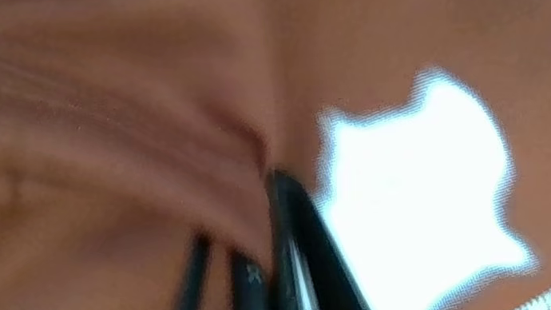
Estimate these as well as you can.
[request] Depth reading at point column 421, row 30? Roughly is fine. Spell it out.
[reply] one hundred thirty-six millimetres
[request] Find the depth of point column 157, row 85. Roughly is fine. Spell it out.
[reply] one hundred twenty-five millimetres
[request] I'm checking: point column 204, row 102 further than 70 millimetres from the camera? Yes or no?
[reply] yes
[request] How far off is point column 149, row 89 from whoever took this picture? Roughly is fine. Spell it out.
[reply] one hundred twenty-four millimetres
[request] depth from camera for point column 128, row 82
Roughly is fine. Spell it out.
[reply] one hundred twenty-three millimetres
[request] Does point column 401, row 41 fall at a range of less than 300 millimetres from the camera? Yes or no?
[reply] yes
